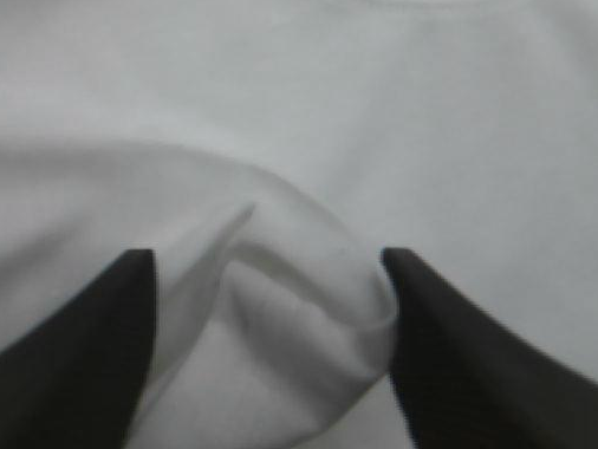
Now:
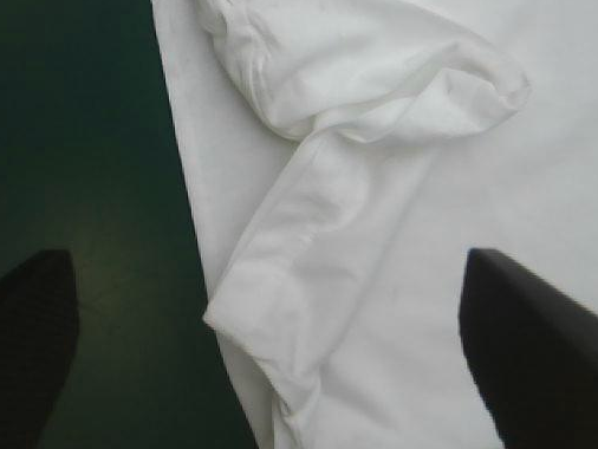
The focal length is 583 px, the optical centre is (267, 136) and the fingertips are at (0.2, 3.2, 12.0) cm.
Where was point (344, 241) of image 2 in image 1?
out of view
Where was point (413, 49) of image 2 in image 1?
[164, 235]
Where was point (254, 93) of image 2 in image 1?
out of view
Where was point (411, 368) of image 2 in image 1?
out of view
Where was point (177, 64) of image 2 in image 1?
out of view
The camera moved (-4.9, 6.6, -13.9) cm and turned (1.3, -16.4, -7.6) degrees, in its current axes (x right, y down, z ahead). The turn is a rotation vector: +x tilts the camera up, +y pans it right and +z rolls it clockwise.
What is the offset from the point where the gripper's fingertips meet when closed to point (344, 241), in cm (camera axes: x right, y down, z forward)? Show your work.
Match in image 1: out of view, so can't triangulate
Estimated depth ≈ 25.2 cm
Right of the camera = (x − centre x) × depth ÷ focal length = (344 − 267) × 25.2 ÷ 583 = 3.3 cm
Down from the camera = (y − centre y) × depth ÷ focal length = (241 − 136) × 25.2 ÷ 583 = 4.5 cm
From the fingertips = (right, down, depth) − fingertips = (3.3, 4.5, 25.2) − (0.2, 3.2, 12.0) = (3.1, 1.3, 13.2) cm
Between the fingers? no
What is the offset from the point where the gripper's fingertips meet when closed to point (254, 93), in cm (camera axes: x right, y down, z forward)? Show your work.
Match in image 1: out of view, so can't triangulate
Estimated depth ≈ 25.4 cm
Right of the camera = (x − centre x) × depth ÷ focal length = (254 − 267) × 25.4 ÷ 583 = -0.6 cm
Down from the camera = (y − centre y) × depth ÷ focal length = (93 − 136) × 25.4 ÷ 583 = -1.9 cm
From the fingertips = (right, down, depth) − fingertips = (-0.6, -1.9, 25.4) − (0.2, 3.2, 12.0) = (-0.8, -5.1, 13.4) cm
Between the fingers? no
